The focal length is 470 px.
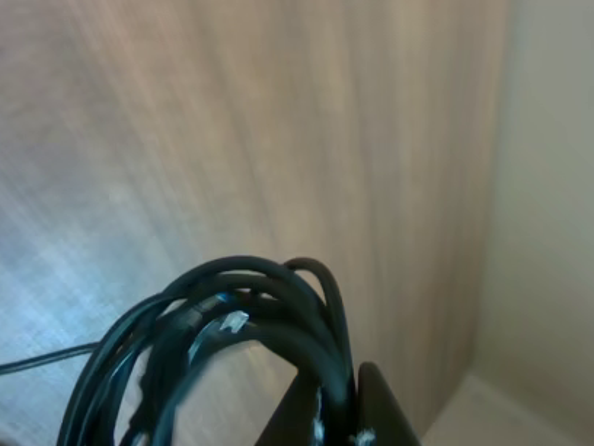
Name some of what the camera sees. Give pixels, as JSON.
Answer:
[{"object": "cables", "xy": [246, 284]}]

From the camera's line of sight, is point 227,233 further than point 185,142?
Yes

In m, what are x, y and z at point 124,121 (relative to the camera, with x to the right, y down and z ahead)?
(-0.081, -0.048, 0.231)

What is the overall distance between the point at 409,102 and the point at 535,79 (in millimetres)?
182

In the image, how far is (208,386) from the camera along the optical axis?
0.352m

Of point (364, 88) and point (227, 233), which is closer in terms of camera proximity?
point (227, 233)

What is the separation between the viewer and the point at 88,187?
23.1 centimetres

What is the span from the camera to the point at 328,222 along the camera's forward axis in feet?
1.234

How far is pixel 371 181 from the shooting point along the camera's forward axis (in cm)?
39.5

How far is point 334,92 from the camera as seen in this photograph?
1.055ft

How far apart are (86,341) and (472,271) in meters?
0.546

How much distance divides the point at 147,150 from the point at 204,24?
0.227 ft

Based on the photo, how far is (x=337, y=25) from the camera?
29.9 cm

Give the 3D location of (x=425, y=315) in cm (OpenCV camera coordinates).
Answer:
(16.9, 12.1, 60.3)

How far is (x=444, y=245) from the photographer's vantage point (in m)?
0.561

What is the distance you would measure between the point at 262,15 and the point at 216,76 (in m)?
0.043

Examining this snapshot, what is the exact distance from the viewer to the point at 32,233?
22.3 centimetres

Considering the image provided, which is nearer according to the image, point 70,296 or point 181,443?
point 70,296
